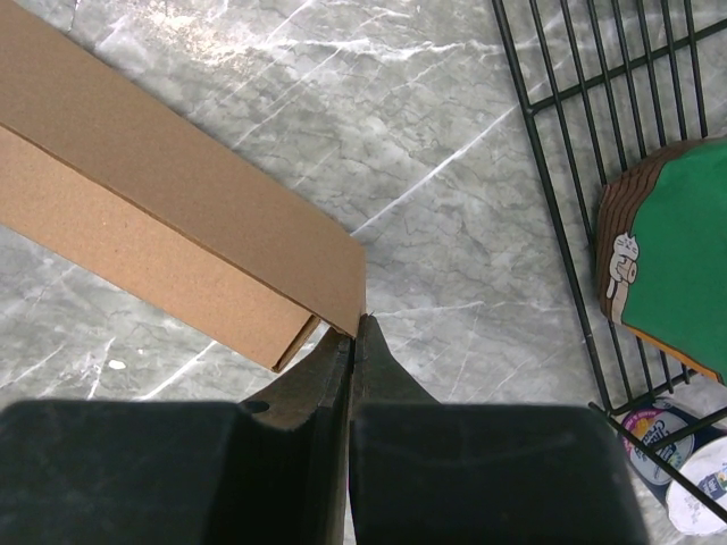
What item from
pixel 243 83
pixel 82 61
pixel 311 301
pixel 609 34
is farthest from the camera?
pixel 609 34

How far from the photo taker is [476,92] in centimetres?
24.0

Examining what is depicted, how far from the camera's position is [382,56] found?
0.227 metres

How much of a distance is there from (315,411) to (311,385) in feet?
0.056

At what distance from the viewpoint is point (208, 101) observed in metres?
0.218

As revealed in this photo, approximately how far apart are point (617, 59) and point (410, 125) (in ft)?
0.403

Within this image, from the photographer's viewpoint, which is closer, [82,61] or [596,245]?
[82,61]

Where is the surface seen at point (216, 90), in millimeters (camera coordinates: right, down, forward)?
(-76, -88, 218)

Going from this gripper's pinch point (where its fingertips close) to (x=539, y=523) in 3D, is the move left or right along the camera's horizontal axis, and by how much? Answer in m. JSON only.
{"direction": "right", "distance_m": 0.016}

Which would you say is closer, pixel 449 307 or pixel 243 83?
pixel 243 83

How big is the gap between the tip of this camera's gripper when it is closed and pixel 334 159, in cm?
11.8

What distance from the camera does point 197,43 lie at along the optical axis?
21.1 cm

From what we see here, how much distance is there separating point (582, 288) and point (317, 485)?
10.48 inches

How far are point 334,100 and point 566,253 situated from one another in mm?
157

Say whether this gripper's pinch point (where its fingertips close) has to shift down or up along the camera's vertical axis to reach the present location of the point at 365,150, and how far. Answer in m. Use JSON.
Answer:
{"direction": "up", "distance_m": 0.082}

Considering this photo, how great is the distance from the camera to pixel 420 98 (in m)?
0.236

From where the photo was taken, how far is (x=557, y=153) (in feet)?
0.840

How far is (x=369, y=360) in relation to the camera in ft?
0.333

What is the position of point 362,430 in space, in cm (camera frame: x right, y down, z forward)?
(-0.1, 1.2, 3.3)

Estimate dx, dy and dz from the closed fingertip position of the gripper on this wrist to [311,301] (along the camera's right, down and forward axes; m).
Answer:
(-0.013, -0.009, -0.015)

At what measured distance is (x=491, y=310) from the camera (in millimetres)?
279

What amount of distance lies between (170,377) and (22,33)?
0.176 metres

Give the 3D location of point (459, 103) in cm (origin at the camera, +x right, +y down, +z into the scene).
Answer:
(4.7, -9.0, 24.0)

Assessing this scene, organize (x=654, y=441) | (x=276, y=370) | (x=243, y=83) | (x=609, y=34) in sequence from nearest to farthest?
(x=276, y=370)
(x=243, y=83)
(x=609, y=34)
(x=654, y=441)

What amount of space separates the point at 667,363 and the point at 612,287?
0.317ft

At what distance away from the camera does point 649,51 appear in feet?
0.786

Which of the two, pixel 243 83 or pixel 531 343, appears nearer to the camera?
pixel 243 83
